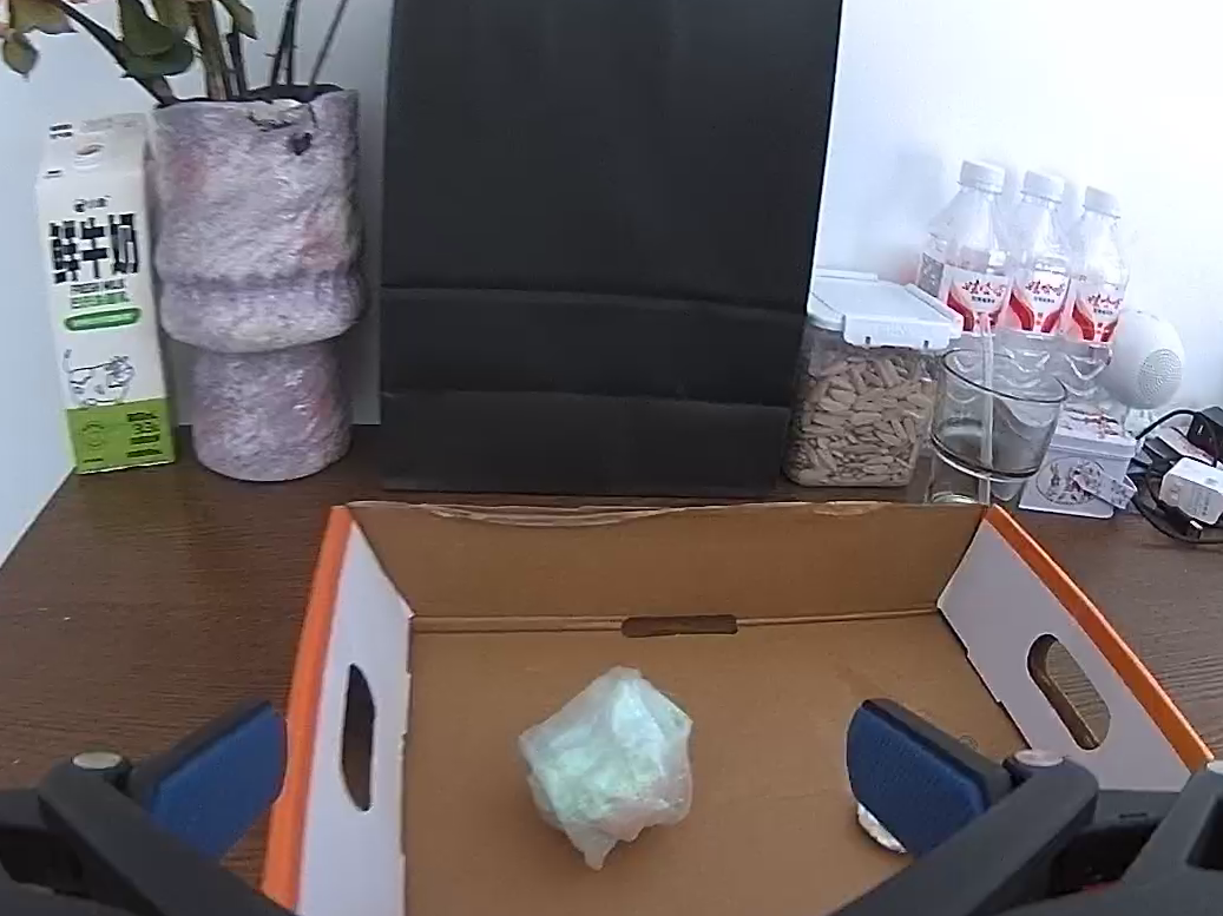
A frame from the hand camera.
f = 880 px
Q: The crumpled pale-green plastic wad at (606, 763) — how wide is it in reality? Tell me briefly.
A: The crumpled pale-green plastic wad at (606, 763) measures 62 millimeters across.
Q: From the camera, how far is the milk carton at (105, 303)? Answer in a sentence.
A: The estimated depth of the milk carton at (105, 303) from the camera is 497 millimeters.
Q: Depth reading at the black paper bag at (606, 221)? Answer in a sentence.
A: The depth at the black paper bag at (606, 221) is 490 millimeters.
Q: What's the distance to the crumpled pale-green plastic wad at (606, 763) from the camera position? Answer in a sentence.
A: By my estimate, the crumpled pale-green plastic wad at (606, 763) is 293 millimeters from the camera.
Q: Depth check: which is nearer the camera, the open cardboard box at (695, 574) or the seed jar at (866, 397)? Answer in a sentence.
A: The open cardboard box at (695, 574) and the seed jar at (866, 397) differ in depth, and the closer of them is the open cardboard box.
Q: Work out how far the open cardboard box at (695, 574) is from the crumpled pale-green plastic wad at (606, 763). Answer in a sentence.
A: Measured point to point, the open cardboard box at (695, 574) and the crumpled pale-green plastic wad at (606, 763) are 156 millimeters apart.
